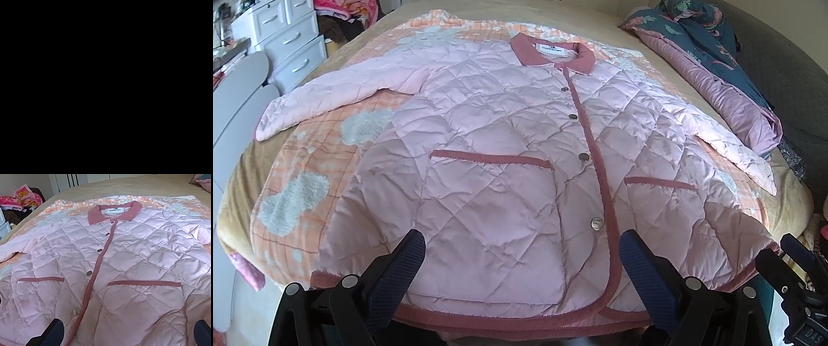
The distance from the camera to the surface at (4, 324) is 27.8 cm.
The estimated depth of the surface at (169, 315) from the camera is 23.0 cm.
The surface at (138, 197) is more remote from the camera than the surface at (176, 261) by 52.2 cm.
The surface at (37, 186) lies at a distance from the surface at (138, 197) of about 274.0 cm.
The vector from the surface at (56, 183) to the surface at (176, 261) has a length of 370.6 cm.
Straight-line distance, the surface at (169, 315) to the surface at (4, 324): 33.3 cm.
